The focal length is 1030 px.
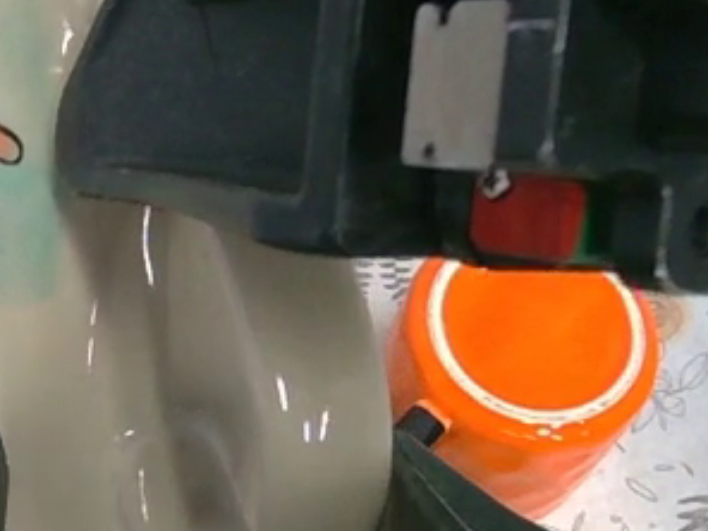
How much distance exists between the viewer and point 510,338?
34.1 centimetres

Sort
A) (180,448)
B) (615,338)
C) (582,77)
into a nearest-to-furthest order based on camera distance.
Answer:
1. (582,77)
2. (180,448)
3. (615,338)

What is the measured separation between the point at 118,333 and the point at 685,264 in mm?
97

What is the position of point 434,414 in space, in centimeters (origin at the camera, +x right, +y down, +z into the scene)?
(2.4, 4.7, 32.9)

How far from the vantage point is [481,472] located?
345 millimetres

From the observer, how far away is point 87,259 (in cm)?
14.3

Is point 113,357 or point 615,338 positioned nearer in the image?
point 113,357

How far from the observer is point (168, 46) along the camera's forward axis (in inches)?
4.46

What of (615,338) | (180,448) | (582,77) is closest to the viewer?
(582,77)

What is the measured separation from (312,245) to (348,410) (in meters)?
0.050

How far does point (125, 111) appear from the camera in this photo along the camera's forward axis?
0.393 feet

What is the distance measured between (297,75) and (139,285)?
6.0 centimetres

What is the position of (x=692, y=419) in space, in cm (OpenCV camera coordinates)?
(13.2, 6.1, 42.6)

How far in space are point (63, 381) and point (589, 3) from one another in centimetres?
10.9

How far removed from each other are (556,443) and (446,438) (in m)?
0.034

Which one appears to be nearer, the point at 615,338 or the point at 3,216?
the point at 3,216

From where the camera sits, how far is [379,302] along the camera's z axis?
17.20 inches

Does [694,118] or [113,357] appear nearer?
[694,118]

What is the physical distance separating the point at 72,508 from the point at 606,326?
0.234 metres

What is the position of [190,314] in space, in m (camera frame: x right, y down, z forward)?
(-0.021, 0.006, 0.130)

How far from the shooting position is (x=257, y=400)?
114 millimetres

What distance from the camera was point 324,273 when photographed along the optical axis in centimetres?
12.0

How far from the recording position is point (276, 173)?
0.095 meters
